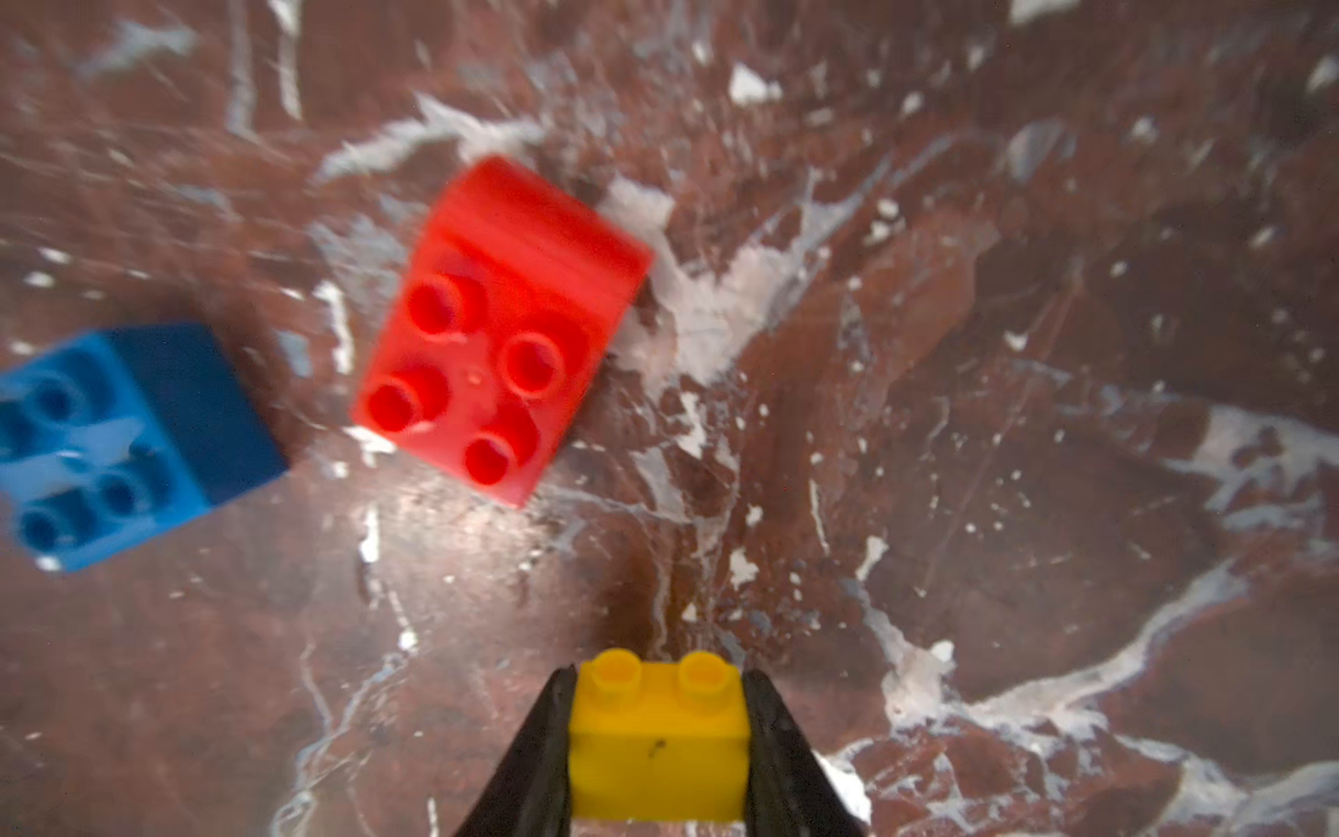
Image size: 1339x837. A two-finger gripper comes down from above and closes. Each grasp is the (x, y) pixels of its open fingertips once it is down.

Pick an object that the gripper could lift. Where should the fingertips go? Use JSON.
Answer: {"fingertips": [[380, 248], [650, 407]]}

